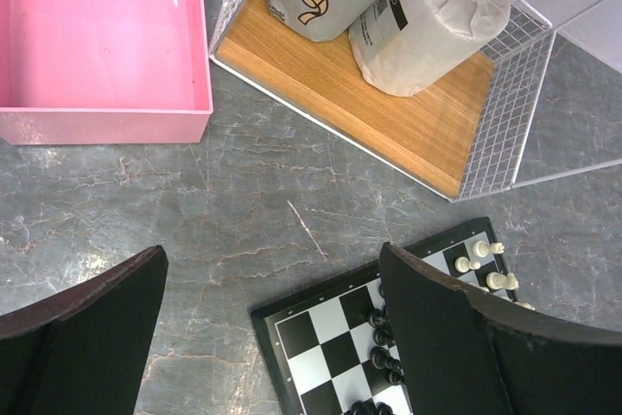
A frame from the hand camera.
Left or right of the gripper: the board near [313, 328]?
right
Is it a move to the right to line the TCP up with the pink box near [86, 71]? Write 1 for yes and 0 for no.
0
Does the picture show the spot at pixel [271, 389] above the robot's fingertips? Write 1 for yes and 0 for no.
0
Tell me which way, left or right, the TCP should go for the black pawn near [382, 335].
right
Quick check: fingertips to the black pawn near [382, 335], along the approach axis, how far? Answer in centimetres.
4.7 cm
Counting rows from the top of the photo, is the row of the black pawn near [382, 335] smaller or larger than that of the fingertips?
larger
